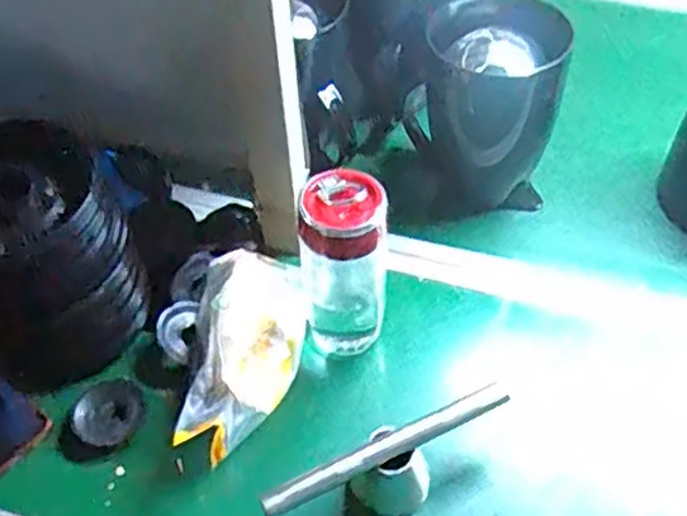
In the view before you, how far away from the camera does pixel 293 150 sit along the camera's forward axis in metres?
0.70

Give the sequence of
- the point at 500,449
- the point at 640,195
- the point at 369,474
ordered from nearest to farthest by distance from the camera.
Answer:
the point at 369,474 → the point at 500,449 → the point at 640,195

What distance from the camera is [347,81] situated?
810 mm

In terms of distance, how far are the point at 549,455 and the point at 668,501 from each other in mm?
94

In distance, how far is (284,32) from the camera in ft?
1.99

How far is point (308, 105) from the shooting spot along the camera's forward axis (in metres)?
0.78

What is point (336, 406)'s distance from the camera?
65.4cm

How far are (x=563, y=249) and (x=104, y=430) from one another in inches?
18.85

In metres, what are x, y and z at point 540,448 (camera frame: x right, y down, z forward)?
(0.162, 0.156, 0.631)

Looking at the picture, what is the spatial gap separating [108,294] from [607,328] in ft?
1.52

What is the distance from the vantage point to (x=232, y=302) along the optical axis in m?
0.66

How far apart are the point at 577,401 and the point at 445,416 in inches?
5.88

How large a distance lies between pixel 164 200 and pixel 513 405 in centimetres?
40.1

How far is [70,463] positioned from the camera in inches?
24.37

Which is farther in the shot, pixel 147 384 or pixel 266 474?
pixel 147 384

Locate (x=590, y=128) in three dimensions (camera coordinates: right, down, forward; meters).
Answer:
(0.278, -0.146, 0.866)

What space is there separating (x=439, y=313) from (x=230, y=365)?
212 mm

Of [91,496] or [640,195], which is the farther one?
[640,195]

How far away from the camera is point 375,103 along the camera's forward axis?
2.808ft

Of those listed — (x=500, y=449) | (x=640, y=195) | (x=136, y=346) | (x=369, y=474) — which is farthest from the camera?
(x=640, y=195)

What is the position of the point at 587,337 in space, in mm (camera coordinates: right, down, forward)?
(229, 75, 719)

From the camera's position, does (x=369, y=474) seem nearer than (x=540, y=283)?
Yes

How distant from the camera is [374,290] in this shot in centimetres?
62.6
